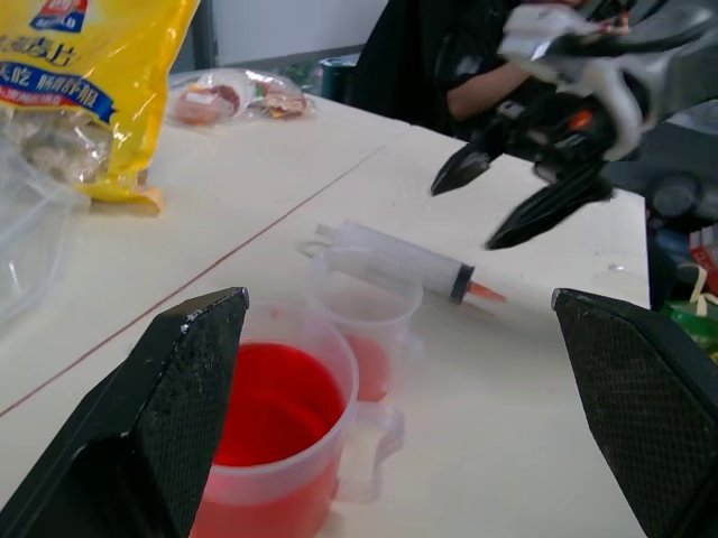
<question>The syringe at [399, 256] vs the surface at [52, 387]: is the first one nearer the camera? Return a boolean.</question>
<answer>False</answer>
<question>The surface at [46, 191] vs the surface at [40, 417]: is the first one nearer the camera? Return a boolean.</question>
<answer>False</answer>
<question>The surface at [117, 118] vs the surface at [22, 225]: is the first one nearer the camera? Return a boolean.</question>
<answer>False</answer>
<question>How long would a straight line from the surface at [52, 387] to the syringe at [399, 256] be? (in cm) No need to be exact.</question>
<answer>Approximately 30 centimeters.</answer>
